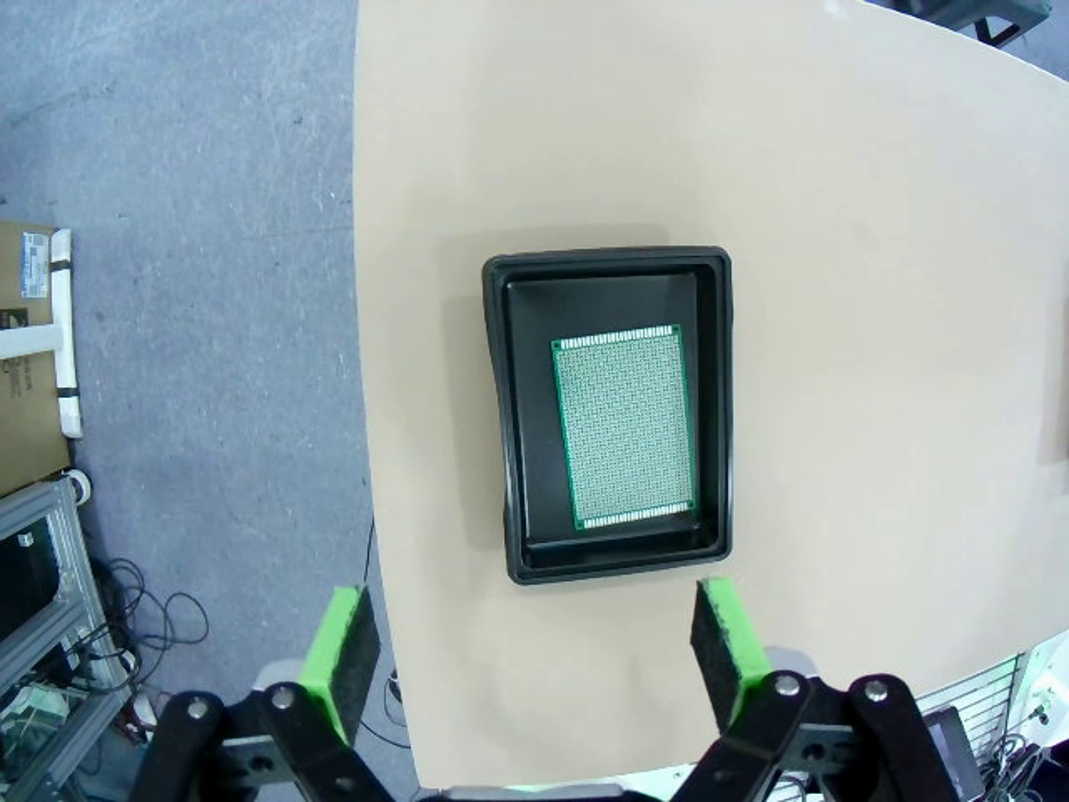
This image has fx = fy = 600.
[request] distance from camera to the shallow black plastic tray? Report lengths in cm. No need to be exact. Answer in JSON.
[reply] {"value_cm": 34}
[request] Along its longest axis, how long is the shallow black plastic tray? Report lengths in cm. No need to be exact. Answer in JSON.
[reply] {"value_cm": 19}
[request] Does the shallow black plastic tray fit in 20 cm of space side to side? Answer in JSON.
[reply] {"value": true}
